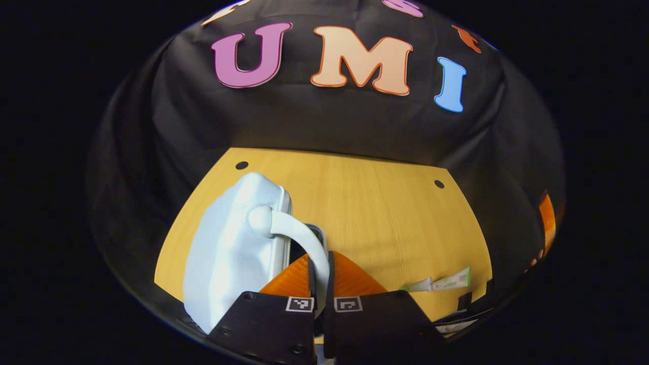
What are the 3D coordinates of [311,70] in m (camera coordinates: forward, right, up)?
(0.387, -0.040, 0.412)

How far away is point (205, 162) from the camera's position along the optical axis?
0.70 meters

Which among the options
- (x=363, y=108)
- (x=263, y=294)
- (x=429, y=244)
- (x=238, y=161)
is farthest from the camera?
(x=238, y=161)

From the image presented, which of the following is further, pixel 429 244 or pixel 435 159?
pixel 435 159

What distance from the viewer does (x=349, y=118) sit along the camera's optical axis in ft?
1.75

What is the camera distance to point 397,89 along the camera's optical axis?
0.42 m

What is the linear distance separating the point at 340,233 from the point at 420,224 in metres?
0.27

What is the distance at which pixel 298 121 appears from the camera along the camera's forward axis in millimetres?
557

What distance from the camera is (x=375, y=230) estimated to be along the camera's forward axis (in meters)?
0.43

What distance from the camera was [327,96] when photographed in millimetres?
464

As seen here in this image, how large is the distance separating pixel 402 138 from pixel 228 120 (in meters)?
0.72

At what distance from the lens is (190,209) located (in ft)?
1.36

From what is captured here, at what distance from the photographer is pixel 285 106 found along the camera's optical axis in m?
0.50

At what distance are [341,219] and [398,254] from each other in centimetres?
20.1

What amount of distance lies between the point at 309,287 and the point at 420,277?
0.41 meters

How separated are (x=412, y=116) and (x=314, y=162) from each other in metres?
0.44

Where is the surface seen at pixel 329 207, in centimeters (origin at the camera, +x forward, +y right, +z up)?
(48.3, 1.8, -7.3)

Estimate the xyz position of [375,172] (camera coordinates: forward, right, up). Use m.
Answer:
(0.623, 0.208, 0.061)

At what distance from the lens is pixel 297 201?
0.49m

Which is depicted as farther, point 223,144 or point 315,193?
point 223,144

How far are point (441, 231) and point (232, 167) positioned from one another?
0.83 m

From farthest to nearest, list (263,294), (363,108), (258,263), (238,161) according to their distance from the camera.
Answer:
(238,161) → (363,108) → (258,263) → (263,294)

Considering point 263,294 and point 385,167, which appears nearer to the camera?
point 263,294
